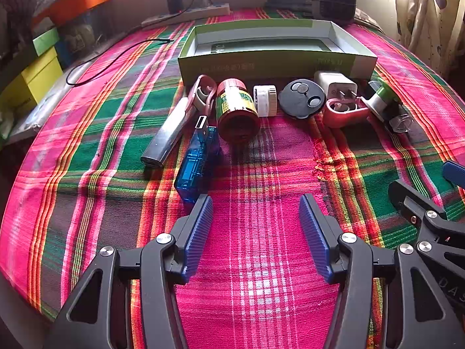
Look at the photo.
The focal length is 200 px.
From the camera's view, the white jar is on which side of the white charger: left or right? Left
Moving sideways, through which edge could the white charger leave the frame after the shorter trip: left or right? Right
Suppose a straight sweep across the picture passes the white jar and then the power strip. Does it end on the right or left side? Left
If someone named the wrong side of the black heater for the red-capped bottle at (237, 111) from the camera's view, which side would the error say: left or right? Right
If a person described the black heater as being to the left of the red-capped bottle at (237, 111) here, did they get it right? No
